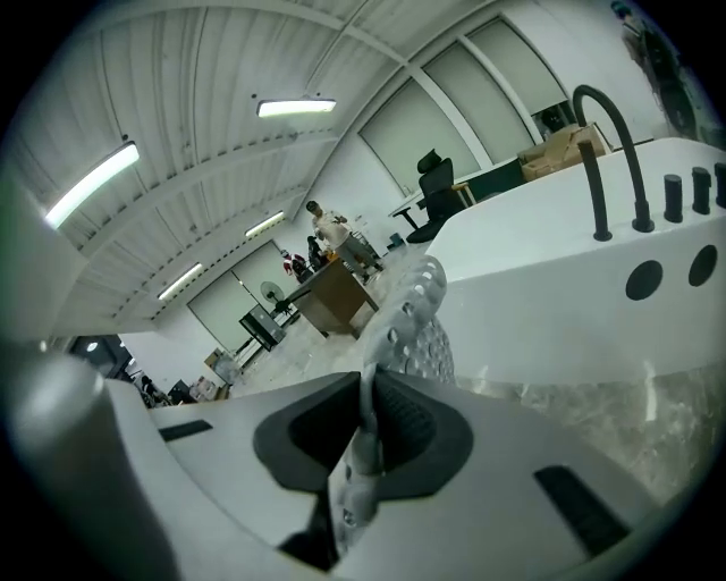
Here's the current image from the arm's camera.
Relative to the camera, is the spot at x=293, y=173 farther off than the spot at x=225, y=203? yes
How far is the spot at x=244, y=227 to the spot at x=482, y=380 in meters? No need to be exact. 5.3 m
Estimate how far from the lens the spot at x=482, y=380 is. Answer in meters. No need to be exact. 0.6 m
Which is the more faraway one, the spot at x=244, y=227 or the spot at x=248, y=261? the spot at x=248, y=261
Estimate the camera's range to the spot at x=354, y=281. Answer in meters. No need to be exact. 1.8 m
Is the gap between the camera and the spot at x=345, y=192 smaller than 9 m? yes
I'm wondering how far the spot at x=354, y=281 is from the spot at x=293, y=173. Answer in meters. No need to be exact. 3.4 m
